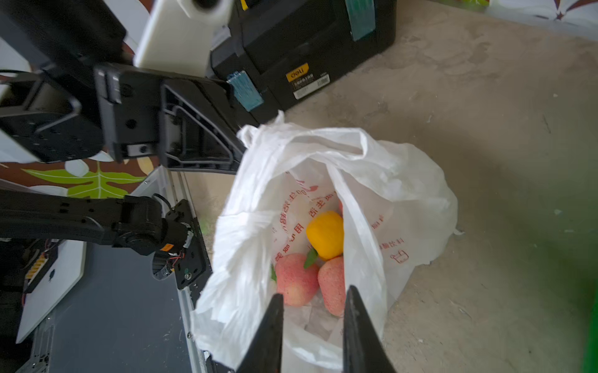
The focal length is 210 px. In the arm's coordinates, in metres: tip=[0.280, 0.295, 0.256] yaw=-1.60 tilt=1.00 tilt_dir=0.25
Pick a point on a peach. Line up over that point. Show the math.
Peach: at (331, 276)
Going straight down, the gripper lands at: (366, 304)
Gap right in the picture ≈ -0.031 m
Gap up in the picture ≈ 0.029 m
Picture right, in the arm's axes = (cos(yaw), sin(yaw)) = (cos(-1.60), sin(-1.60)) = (-0.029, -1.000)
Picture up, in the arm's axes = (-sin(yaw), cos(yaw)) = (1.000, -0.029)
Move = gap right × picture right + gap up × picture up = -0.031 × (-0.029, -1.000) + 0.029 × (1.000, -0.029) = (0.030, 0.030) m
Target = tip + move = (0.280, 0.295) + (0.030, 0.030) = (0.310, 0.325) m
Length of the move = √(0.030² + 0.030²) = 0.042 m
Already lined up (within 0.02 m)? 0.042 ≥ 0.02, so no
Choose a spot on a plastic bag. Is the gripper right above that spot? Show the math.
Plastic bag: at (262, 209)
Going straight down, the gripper lands at: (366, 304)
Gap right in the picture ≈ -0.016 m
Gap up in the picture ≈ 0.042 m
Picture right, in the arm's axes = (cos(yaw), sin(yaw)) = (cos(-1.60), sin(-1.60)) = (-0.029, -1.000)
Picture up, in the arm's axes = (-sin(yaw), cos(yaw)) = (1.000, -0.029)
Move = gap right × picture right + gap up × picture up = -0.016 × (-0.029, -1.000) + 0.042 × (1.000, -0.029) = (0.042, 0.015) m
Target = tip + move = (0.280, 0.295) + (0.042, 0.015) = (0.322, 0.310) m
Length of the move = √(0.042² + 0.015²) = 0.045 m
Lined up (within 0.02 m)? 0.045 ≥ 0.02, so no
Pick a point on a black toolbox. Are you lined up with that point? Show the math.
Black toolbox: at (291, 44)
Going straight down, the gripper lands at: (366, 304)
Gap right in the picture ≈ -0.064 m
Gap up in the picture ≈ 0.401 m
Picture right, in the arm's axes = (cos(yaw), sin(yaw)) = (cos(-1.60), sin(-1.60)) = (-0.029, -1.000)
Picture up, in the arm's axes = (-sin(yaw), cos(yaw)) = (1.000, -0.029)
Move = gap right × picture right + gap up × picture up = -0.064 × (-0.029, -1.000) + 0.401 × (1.000, -0.029) = (0.403, 0.052) m
Target = tip + move = (0.280, 0.295) + (0.403, 0.052) = (0.683, 0.347) m
Length of the move = √(0.403² + 0.052²) = 0.406 m
Lined up (within 0.02 m)? 0.406 ≥ 0.02, so no
